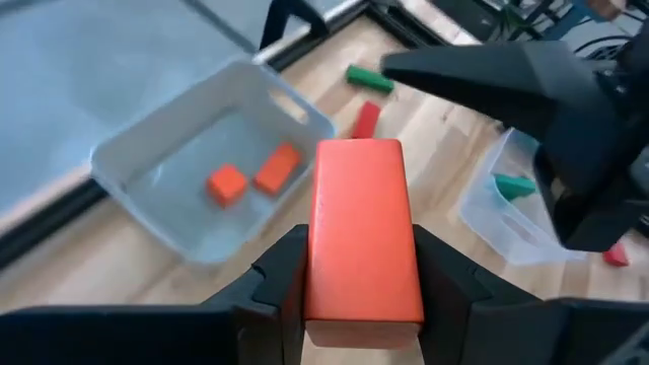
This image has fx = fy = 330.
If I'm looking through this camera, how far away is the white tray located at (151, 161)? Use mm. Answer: 333 mm
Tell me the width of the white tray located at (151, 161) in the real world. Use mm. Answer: 199 mm
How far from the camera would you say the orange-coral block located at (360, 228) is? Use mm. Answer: 95 mm
